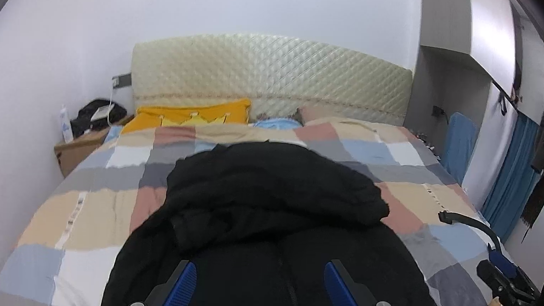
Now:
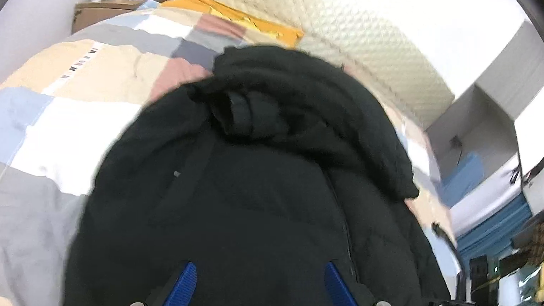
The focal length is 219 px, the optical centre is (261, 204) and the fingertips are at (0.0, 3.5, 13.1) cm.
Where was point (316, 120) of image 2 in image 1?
[242, 210]
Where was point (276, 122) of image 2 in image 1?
[211, 228]
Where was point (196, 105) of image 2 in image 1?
[150, 239]
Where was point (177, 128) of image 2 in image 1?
[142, 262]
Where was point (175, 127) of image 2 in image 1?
[141, 262]
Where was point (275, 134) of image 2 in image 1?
[215, 237]
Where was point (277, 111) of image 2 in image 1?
[208, 218]
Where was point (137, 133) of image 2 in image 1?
[116, 276]
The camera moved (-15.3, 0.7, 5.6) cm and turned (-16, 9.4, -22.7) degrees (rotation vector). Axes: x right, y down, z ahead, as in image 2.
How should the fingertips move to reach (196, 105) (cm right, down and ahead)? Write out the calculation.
Match in image 1: (150, 239)
Lens distortion: too large to triangulate
Depth by eye ~ 24.0 cm
Right of the camera ~ -8.0 cm
Down from the camera ~ -12.1 cm
From the fingertips = (right, down, depth) - fingertips = (-8.0, -12.1, 24.0) - (0.0, 3.5, 13.1) = (-8.0, -15.6, 10.9) cm
Is that point where the fingertips would close? no
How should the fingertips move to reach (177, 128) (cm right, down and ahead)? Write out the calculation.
Match in image 1: (142, 262)
Lens distortion: too large to triangulate
Depth by eye ~ 22.7 cm
Right of the camera ~ -9.6 cm
Down from the camera ~ -8.7 cm
From the fingertips = (right, down, depth) - fingertips = (-9.6, -8.7, 22.7) - (0.0, 3.5, 13.1) = (-9.6, -12.2, 9.6) cm
Is that point where the fingertips would close? no
